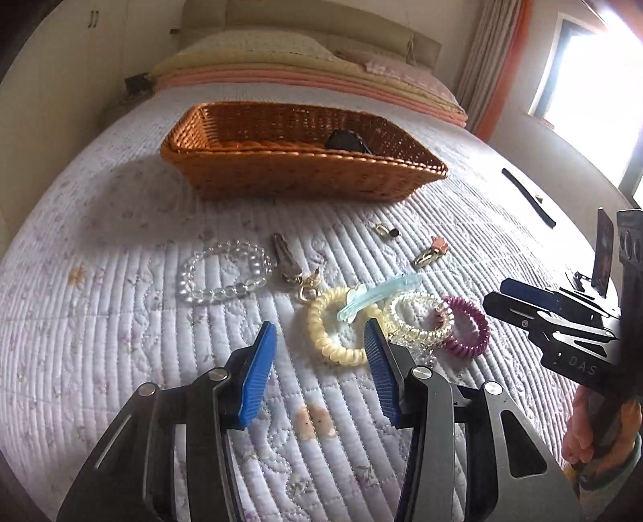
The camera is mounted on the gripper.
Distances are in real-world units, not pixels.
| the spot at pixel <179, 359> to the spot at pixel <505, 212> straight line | 0.531m |
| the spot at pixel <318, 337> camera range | 0.140m |
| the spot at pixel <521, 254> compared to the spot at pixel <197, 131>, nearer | The spot at pixel <197, 131> |
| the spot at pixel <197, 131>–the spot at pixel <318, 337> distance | 0.257m |
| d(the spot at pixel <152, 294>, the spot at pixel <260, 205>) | 0.126m |
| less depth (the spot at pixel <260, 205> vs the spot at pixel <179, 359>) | The spot at pixel <179, 359> |
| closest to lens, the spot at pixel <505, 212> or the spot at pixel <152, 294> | The spot at pixel <152, 294> |
